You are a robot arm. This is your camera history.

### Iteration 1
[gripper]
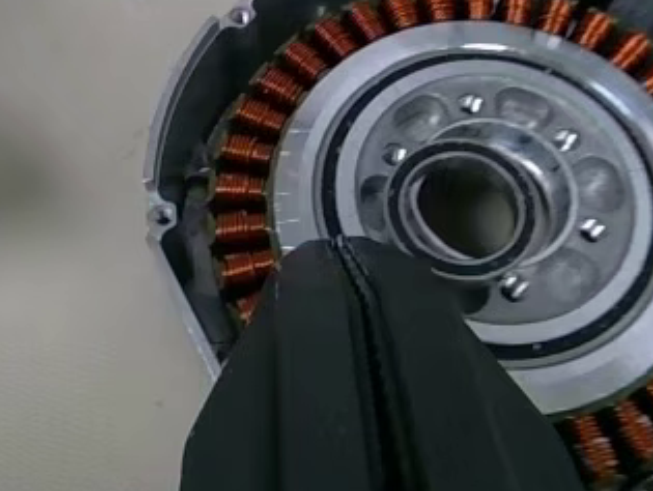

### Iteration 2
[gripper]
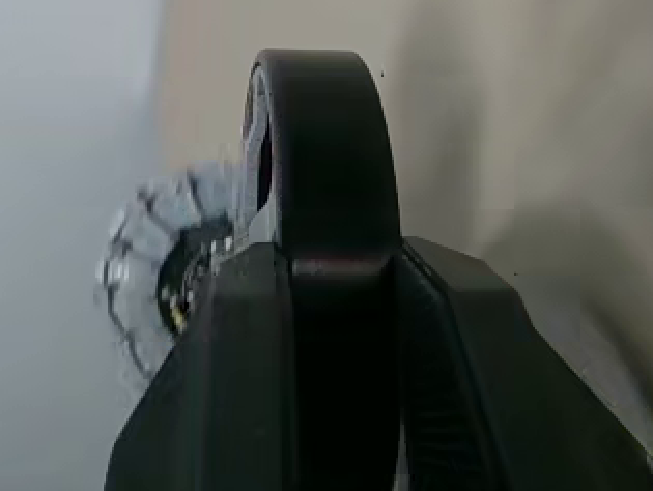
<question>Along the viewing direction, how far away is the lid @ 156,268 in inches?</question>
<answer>9.9 in, roughly.</answer>
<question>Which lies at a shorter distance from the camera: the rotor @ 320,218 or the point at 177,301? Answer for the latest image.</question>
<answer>Should be the rotor @ 320,218.</answer>
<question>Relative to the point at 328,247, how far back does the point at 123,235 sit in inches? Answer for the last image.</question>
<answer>The point at 123,235 is 6.1 in farther back.</answer>
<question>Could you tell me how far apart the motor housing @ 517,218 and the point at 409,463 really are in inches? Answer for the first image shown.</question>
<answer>About 2.4 in.</answer>
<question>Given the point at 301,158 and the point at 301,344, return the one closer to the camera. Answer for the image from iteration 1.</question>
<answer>It looks like the point at 301,344 is nearer.</answer>
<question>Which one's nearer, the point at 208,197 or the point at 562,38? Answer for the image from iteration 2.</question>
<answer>The closer one is the point at 562,38.</answer>
